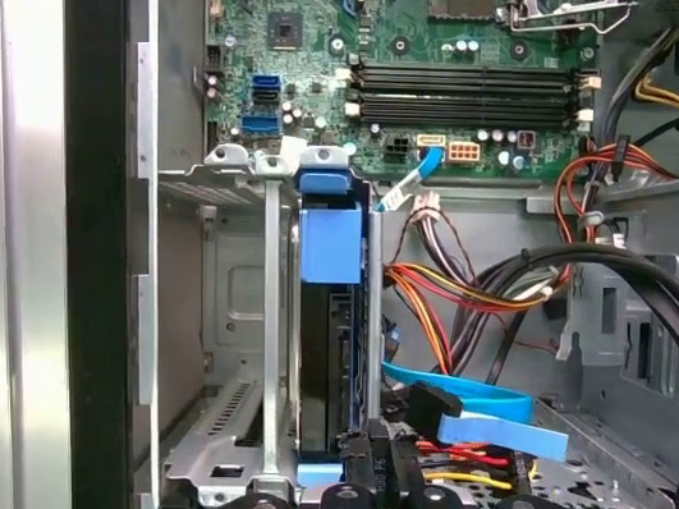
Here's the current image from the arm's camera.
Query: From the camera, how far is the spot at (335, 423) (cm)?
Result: Around 18.6 cm
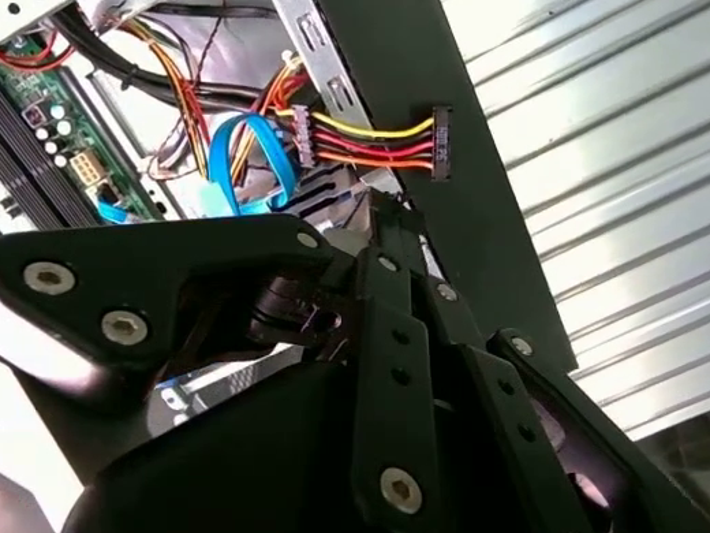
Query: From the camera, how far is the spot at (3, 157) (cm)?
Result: Around 32.5 cm
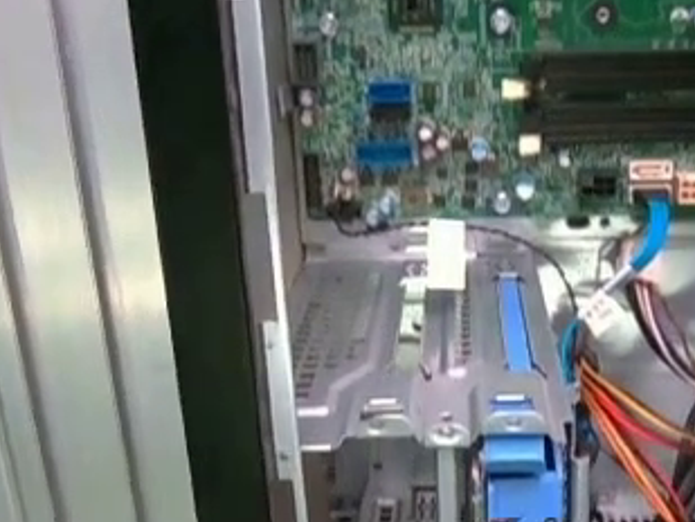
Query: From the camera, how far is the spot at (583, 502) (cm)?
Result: Around 25.7 cm
